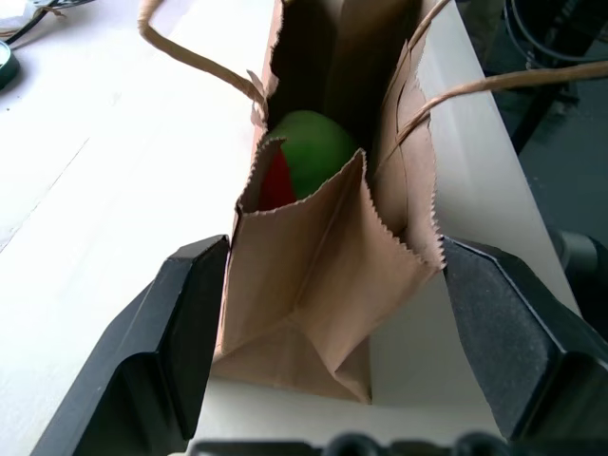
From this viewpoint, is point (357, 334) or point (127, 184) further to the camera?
point (127, 184)

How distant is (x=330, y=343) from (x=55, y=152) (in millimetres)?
269

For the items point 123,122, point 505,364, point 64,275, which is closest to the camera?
point 505,364

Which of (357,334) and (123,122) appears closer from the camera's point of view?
(357,334)

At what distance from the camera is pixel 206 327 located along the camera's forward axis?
0.265ft

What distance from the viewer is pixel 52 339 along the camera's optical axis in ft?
0.648

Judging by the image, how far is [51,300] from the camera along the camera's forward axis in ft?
0.695

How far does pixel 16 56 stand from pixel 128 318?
1.492 ft

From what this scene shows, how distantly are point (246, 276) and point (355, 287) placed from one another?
0.033 meters

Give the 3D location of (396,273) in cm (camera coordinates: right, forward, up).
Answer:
(2.3, 9.4, -1.1)

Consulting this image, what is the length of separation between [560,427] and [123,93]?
1.273 ft

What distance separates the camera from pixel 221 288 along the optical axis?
0.092 m

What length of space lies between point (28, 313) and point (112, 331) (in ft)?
0.621

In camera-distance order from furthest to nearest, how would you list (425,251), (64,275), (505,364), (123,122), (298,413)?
(123,122)
(64,275)
(298,413)
(425,251)
(505,364)

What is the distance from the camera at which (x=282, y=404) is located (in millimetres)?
161

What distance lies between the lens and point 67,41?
405mm

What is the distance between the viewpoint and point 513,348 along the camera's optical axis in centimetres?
6.9

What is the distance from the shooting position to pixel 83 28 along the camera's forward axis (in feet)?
1.389

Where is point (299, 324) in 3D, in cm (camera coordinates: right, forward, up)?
(-0.2, 17.6, -4.4)

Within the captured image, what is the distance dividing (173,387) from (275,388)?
114mm

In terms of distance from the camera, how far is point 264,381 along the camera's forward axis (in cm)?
16.8

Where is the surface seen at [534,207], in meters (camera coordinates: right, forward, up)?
(0.165, 0.268, 0.017)
